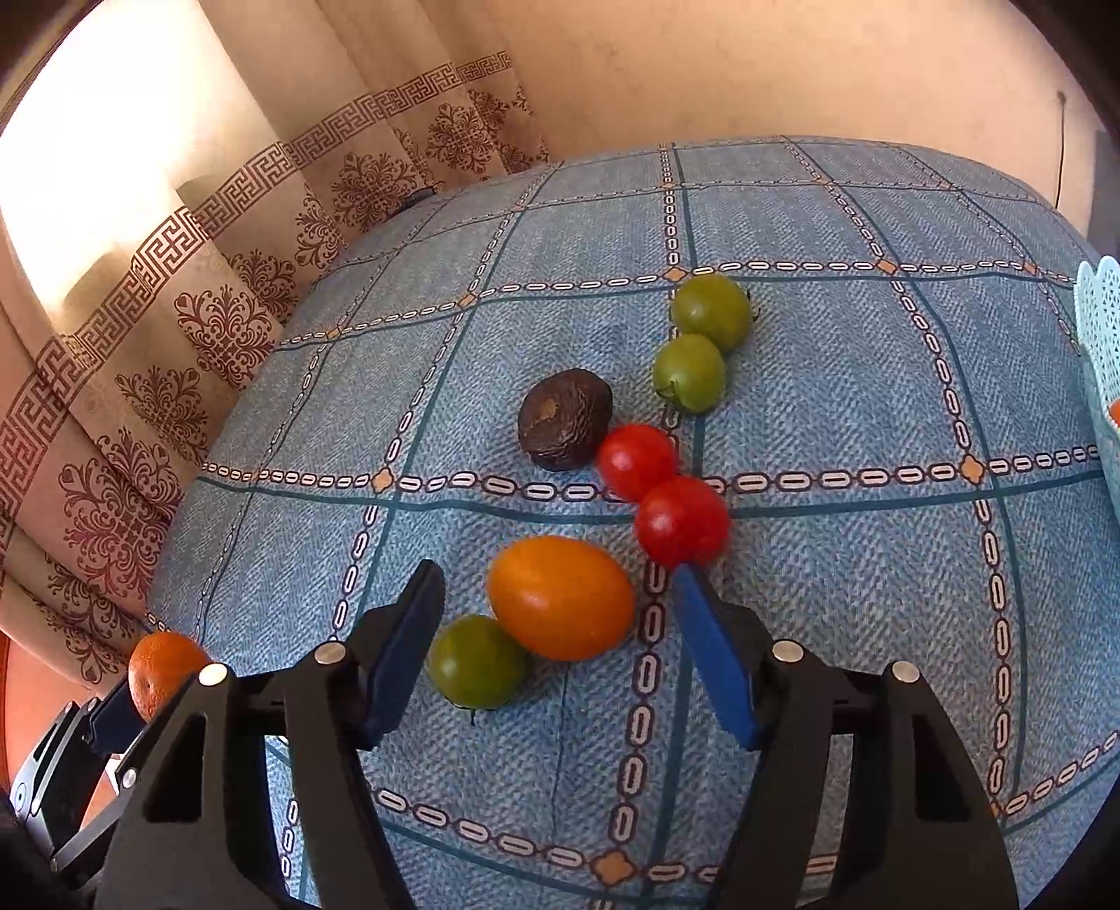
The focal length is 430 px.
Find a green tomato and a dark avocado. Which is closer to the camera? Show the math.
Green tomato: pixel (477, 661), depth ≈ 11.2 cm
Dark avocado: pixel (565, 417), depth ≈ 15.1 cm
Comparison: 11.2 < 15.1
Closer: green tomato
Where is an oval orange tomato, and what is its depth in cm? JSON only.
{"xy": [561, 596], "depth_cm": 10.6}
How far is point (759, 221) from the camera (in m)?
0.22
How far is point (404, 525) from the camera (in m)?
0.17
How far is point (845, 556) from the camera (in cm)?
11.3
